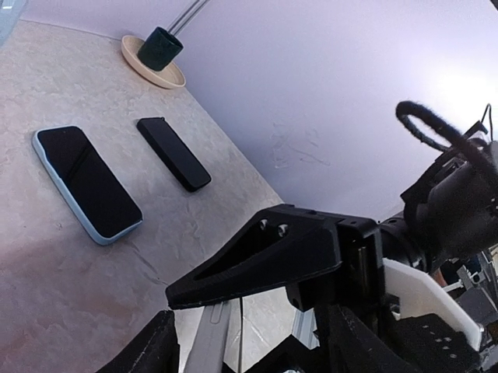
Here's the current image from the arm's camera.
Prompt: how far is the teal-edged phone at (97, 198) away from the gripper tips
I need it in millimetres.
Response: ~228 mm

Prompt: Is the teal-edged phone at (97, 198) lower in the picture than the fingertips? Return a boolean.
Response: False

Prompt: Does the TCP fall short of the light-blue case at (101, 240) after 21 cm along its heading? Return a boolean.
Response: False

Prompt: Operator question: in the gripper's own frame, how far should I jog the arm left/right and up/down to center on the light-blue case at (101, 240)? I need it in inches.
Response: Left by 5.6 in; down by 2.4 in

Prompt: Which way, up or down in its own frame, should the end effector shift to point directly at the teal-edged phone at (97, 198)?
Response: Down

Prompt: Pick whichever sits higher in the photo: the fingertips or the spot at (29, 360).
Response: The fingertips

